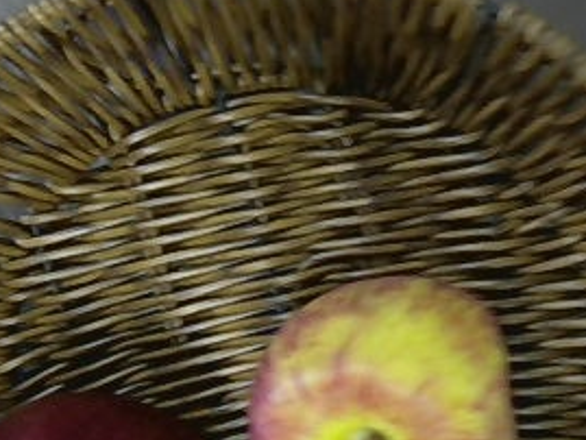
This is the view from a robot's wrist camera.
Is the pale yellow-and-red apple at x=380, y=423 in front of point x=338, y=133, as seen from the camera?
Yes.
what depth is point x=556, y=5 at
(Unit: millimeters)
261 millimeters.
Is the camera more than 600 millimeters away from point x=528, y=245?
No.
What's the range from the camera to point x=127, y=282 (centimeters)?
28.7 centimeters.
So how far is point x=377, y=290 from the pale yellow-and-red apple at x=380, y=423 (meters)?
0.031 meters.
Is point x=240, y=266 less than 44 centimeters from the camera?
Yes.
